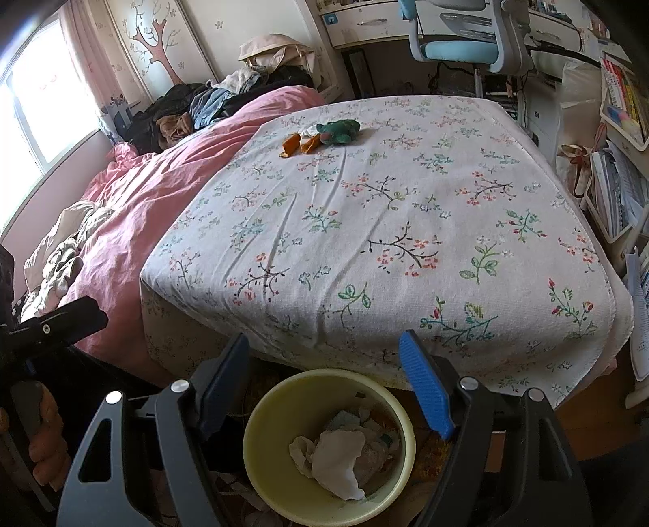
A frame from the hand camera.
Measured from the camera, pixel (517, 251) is 13.6 cm away.
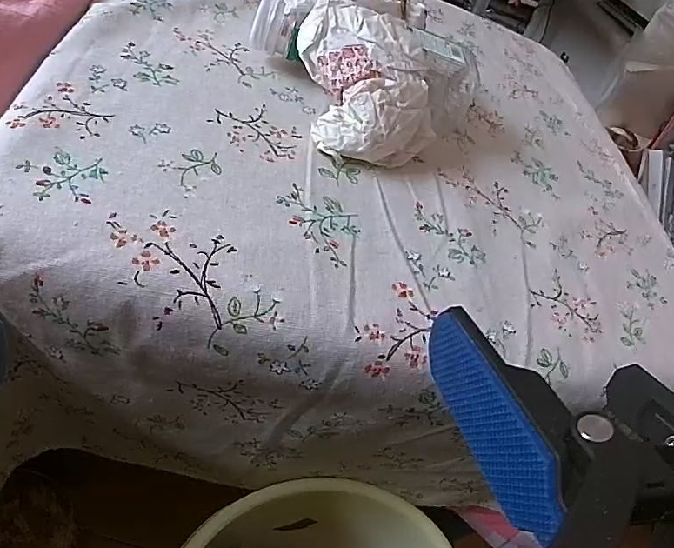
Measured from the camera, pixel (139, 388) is 26.0 cm away.
